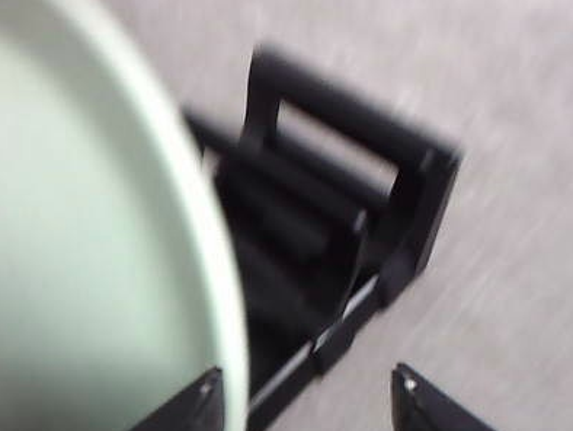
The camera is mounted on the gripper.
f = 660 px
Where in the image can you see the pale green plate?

x=7, y=238

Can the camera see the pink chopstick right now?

no

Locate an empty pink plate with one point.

not in the image

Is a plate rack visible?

yes

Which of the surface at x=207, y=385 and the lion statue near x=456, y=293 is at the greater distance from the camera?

not in view

